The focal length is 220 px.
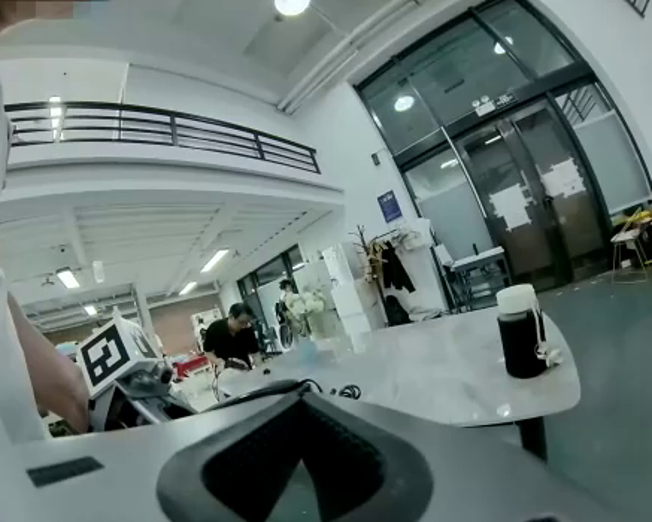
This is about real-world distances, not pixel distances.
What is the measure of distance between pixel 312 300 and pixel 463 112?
378.3 cm

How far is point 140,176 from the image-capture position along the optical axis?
160.5 centimetres

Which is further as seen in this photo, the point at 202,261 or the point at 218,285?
the point at 218,285

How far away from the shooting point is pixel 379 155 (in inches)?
136.33

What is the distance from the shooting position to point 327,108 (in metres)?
3.88

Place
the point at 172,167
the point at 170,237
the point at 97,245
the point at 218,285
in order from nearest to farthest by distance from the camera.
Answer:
the point at 172,167
the point at 97,245
the point at 170,237
the point at 218,285

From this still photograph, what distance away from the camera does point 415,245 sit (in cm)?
315.8

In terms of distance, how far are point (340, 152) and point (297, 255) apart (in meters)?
2.21

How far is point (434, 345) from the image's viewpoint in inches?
24.89

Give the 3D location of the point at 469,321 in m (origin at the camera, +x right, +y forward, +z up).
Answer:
(0.514, 0.725, -0.207)

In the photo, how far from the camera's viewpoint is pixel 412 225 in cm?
315.1

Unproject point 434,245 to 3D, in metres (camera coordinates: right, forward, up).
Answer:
(1.502, 2.993, 0.227)

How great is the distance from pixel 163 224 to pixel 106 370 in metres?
3.19

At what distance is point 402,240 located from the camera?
3.33m

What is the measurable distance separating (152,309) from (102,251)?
2.27 metres

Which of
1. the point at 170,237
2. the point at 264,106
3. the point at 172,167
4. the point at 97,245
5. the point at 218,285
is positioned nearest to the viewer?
the point at 172,167

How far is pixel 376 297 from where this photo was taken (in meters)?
3.63

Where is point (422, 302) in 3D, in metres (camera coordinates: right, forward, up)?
(1.472, 3.269, -0.604)

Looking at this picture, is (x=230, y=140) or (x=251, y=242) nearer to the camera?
(x=230, y=140)

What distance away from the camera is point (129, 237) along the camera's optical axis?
243.0 centimetres

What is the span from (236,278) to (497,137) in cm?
539.6

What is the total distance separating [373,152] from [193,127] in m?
2.67

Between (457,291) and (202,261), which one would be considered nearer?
(457,291)
